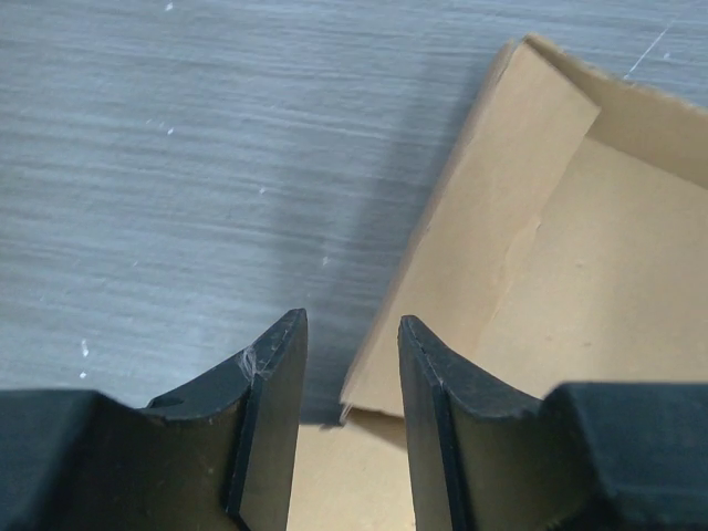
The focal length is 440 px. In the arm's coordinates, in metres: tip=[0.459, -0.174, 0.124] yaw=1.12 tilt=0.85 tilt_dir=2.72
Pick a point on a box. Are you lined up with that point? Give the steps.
Box: pixel (554, 262)
Spot straight below the gripper: (356, 289)
Gap right in the picture ≈ 0.115 m
Gap up in the picture ≈ 0.018 m
Picture right, in the arm's axes = (cos(yaw), sin(yaw)) = (cos(1.12), sin(1.12)) = (0.436, 0.900)
Picture up, in the arm's axes = (-sin(yaw), cos(yaw)) = (-0.900, 0.436)
Move = gap right * picture right + gap up * picture up = 0.115 * (0.436, 0.900) + 0.018 * (-0.900, 0.436) = (0.034, 0.111) m
New position = tip + move = (0.459, -0.174) + (0.034, 0.111) = (0.493, -0.063) m
Length of the move = sqrt(0.034^2 + 0.111^2) = 0.116 m
Lined up (within 0.02 m)? 0.116 >= 0.02, so no
